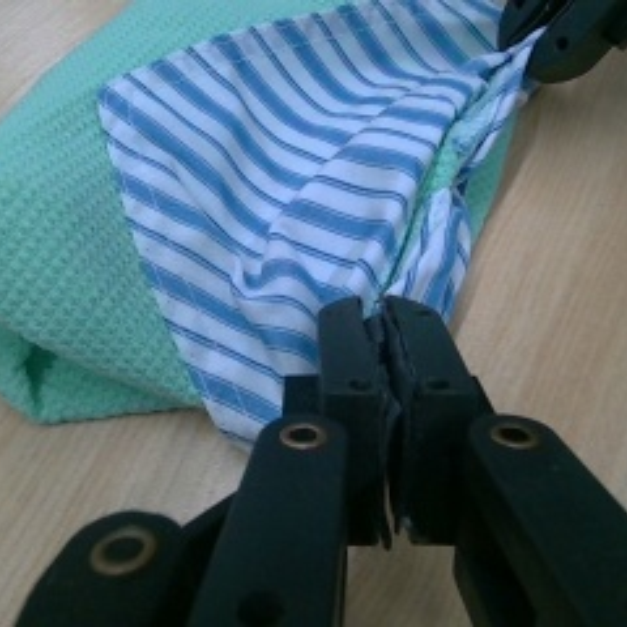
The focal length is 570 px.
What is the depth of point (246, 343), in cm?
11.0
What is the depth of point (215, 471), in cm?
12.0
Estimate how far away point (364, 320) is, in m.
0.104
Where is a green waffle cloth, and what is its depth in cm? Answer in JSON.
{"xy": [6, 254], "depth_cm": 10.9}
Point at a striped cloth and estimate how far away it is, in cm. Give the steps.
Position in the image: (304, 134)
Edge pixels: (146, 273), (498, 133)
Apparent size = sqrt((498 - 146)^2 + (273 - 133)^2) = 379 px
True size ≈ 9.1 cm
Distance from the camera = focal length * true size / apparent size = 570 * 9.1 / 379 = 13.7 cm
